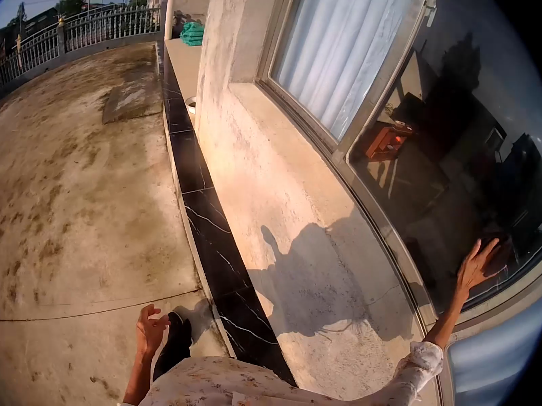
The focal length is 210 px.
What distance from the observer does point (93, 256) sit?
1.102 metres

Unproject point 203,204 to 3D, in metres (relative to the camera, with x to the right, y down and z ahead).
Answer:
(-0.488, 0.009, 1.458)

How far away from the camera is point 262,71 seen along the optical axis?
3.162ft

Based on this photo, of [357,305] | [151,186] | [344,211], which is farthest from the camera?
[151,186]

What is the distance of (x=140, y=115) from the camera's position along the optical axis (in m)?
2.146

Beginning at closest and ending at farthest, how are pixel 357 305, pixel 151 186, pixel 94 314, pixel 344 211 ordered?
pixel 357 305 < pixel 344 211 < pixel 94 314 < pixel 151 186

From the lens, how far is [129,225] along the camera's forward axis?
1362mm

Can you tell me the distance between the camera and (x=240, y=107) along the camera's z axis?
914 mm

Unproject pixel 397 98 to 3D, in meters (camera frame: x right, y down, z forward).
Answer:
(1.787, -1.413, 2.241)

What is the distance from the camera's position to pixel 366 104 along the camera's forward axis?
52.6cm

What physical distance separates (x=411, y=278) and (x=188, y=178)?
5.362 ft

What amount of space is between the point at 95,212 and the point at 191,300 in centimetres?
112.9

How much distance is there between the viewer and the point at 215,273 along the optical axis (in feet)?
3.961

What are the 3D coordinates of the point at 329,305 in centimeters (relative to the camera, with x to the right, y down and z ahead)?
(19.9, 33.2, 60.6)

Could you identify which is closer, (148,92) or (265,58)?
(265,58)

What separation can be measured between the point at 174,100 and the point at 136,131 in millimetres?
618

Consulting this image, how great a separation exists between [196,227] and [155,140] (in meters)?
1.286

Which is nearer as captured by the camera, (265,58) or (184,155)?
(265,58)

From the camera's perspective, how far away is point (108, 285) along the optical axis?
1.036 m

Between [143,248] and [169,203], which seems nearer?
[143,248]

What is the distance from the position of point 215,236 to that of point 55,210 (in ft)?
5.311

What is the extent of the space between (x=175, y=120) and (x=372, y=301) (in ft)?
7.489

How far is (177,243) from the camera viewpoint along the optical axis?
1421 mm
